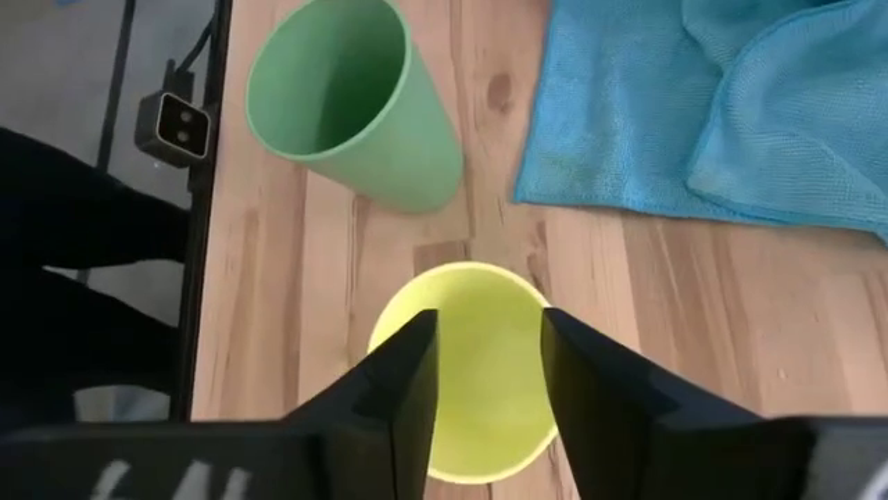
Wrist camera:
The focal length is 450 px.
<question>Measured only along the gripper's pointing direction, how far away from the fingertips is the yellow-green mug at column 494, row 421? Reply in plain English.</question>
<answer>Only counting the approach direction, the yellow-green mug at column 494, row 421 is forward of the fingertip plane by 100 millimetres.</answer>
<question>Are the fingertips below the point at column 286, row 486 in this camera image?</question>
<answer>No.</answer>
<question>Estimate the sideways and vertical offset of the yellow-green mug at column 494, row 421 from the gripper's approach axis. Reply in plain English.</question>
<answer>To line the gripper up with the yellow-green mug at column 494, row 421 in its own frame, it should move 12 millimetres right and 117 millimetres down.</answer>
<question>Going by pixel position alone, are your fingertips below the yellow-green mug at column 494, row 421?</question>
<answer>No.</answer>
